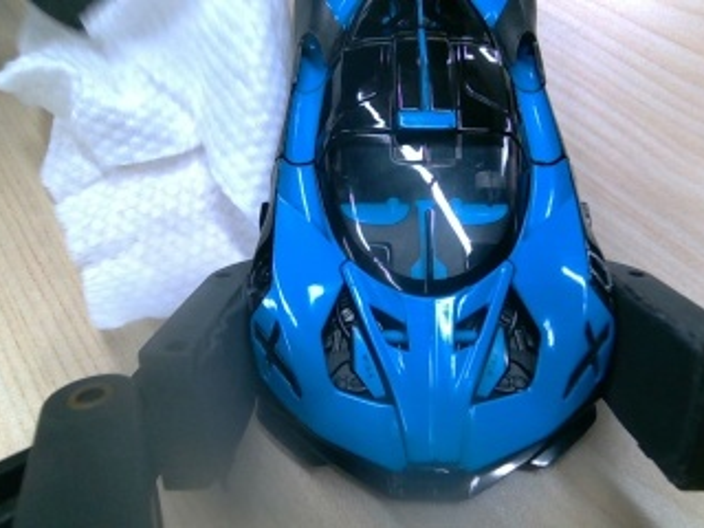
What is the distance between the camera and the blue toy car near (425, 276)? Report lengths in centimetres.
8.9 cm
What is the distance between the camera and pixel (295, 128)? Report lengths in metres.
0.109 m
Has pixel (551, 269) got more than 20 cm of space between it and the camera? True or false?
false
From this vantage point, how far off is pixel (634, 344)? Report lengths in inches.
2.8 in
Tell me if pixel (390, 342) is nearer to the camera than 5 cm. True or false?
false
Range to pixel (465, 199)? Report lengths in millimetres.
95 mm
